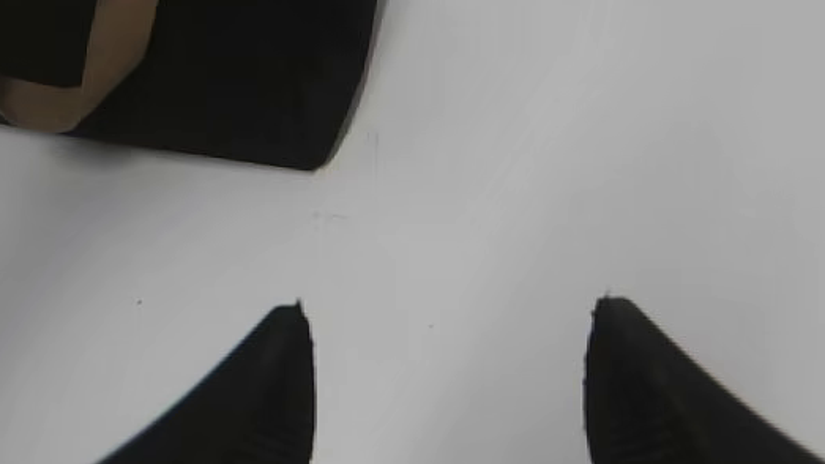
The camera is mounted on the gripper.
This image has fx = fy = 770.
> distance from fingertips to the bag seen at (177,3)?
295 millimeters
